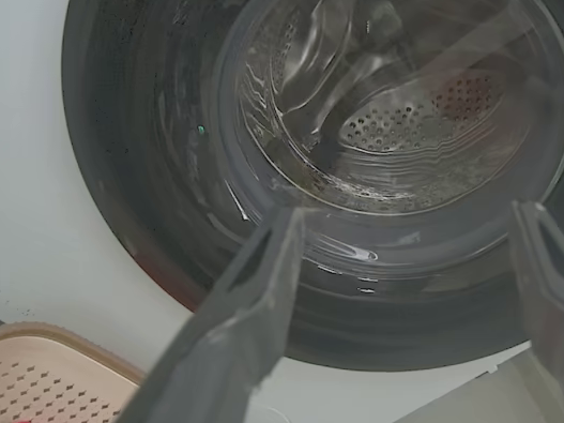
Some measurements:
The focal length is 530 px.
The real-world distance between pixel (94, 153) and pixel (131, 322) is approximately 217 mm.
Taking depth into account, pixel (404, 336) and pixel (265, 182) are 202 mm apart.
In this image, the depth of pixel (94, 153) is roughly 458 mm.
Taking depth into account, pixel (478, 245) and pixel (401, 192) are 95 mm apart.
